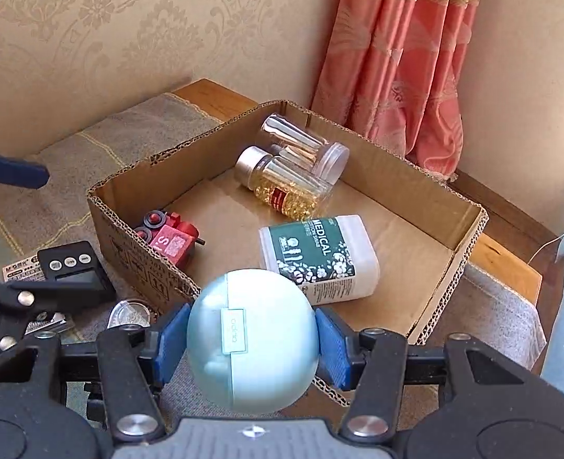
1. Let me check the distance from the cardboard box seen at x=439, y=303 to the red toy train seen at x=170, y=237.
0.209 m
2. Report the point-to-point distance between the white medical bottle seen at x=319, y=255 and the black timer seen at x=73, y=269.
0.202 m
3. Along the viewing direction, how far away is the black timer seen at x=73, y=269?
0.292 m
